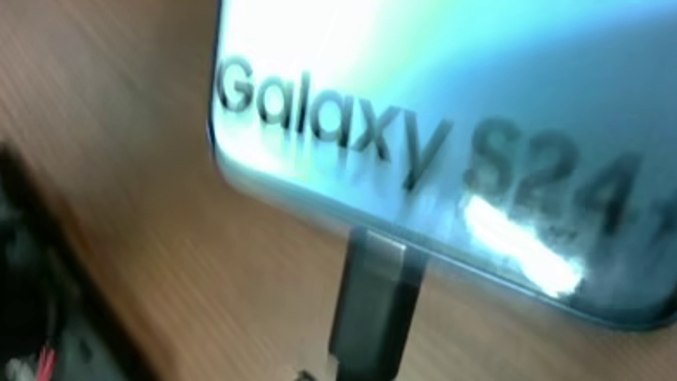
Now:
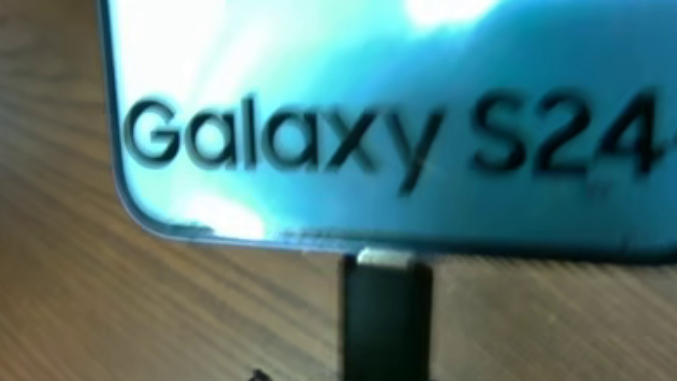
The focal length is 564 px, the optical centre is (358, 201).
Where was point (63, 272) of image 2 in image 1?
[225, 220]
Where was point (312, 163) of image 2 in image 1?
moved
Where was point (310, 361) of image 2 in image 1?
[448, 322]
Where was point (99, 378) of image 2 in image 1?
[248, 318]
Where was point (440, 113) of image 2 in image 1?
moved
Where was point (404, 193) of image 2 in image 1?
moved
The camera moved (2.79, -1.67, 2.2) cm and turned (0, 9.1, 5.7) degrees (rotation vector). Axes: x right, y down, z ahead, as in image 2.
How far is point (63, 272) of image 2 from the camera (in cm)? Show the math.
In image 1: (225, 220)
Lens distortion: small
With the camera's turn undone = (225, 220) rotated by (0, -9.1, -5.7) degrees = (129, 239)
Parallax in x = 129 - 63 = 66 px
Pixels from centre = 129 - 358 = -229 px
Depth = (focal length × move right - pixels from centre × move ahead) / parallax = (564 × 2.79 - (-229) × 2.2) / 66 = (1573.56 - (-503.8)) / 66 = 2077.36 / 66 = 31.5 cm
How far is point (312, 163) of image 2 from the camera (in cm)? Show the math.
In image 1: it moved, so can't triangulate
Depth by eye ≈ 6.4 cm
